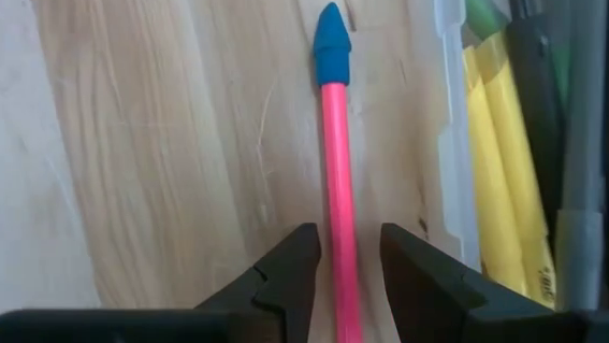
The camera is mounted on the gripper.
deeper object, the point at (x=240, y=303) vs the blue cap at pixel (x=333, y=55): The blue cap at pixel (x=333, y=55).
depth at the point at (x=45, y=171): 9 centimetres.
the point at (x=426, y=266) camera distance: 7 centimetres.
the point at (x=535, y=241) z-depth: 9 centimetres.
